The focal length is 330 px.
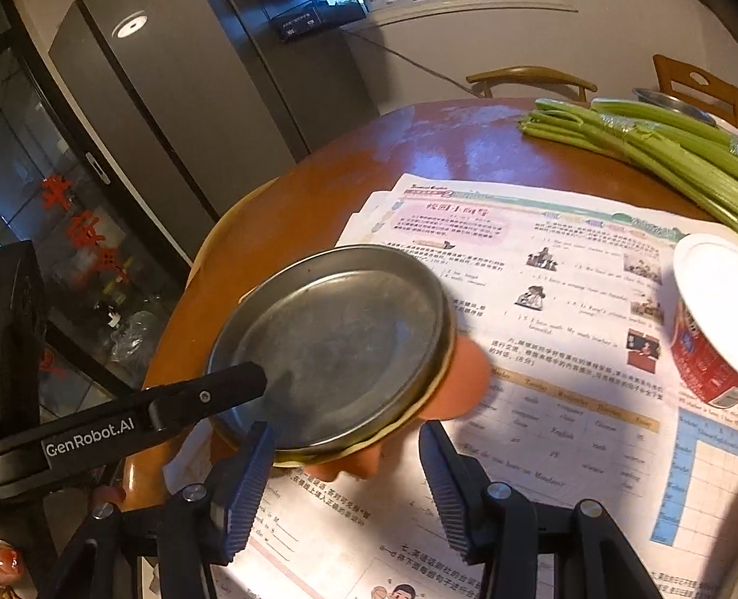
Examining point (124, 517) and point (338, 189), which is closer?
point (124, 517)

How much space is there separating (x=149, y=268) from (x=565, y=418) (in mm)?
1846

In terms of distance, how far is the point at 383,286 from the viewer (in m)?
0.190

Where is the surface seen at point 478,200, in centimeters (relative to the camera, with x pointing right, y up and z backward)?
(10.5, 9.7, -29.1)

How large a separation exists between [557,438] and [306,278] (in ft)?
0.581

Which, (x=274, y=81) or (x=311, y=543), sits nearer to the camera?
(x=311, y=543)

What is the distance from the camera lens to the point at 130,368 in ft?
3.695

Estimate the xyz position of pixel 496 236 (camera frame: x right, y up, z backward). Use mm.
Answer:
(102, 53, -248)

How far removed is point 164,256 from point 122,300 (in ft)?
1.075

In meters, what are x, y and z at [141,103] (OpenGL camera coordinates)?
(-0.761, 0.722, -0.780)

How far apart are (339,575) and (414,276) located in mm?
162

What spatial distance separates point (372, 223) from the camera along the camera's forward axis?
0.314 meters

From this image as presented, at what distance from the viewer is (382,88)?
46.87 inches

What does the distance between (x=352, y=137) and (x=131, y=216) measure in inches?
53.83

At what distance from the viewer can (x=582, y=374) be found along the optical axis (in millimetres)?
149

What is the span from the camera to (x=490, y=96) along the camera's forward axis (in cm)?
106.9

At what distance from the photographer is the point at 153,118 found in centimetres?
82.7

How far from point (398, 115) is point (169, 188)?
99.8 centimetres

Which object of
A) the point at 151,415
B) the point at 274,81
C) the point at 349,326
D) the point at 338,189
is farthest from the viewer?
the point at 274,81

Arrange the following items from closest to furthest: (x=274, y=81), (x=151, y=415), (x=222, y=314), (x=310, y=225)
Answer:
1. (x=151, y=415)
2. (x=222, y=314)
3. (x=310, y=225)
4. (x=274, y=81)

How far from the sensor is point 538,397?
0.150 metres

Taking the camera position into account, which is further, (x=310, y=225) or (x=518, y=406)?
(x=310, y=225)

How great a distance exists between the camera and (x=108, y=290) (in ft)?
4.010
